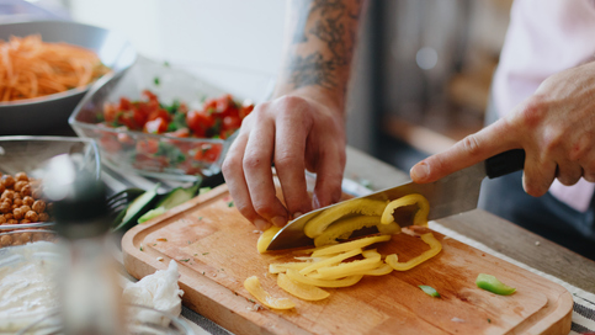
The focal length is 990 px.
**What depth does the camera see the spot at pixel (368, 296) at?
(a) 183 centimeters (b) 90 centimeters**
(b)

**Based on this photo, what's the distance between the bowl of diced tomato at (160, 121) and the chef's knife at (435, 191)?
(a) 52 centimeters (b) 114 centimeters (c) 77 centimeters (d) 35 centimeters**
(d)

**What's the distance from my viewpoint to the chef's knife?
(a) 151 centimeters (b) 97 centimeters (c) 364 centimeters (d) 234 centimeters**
(b)

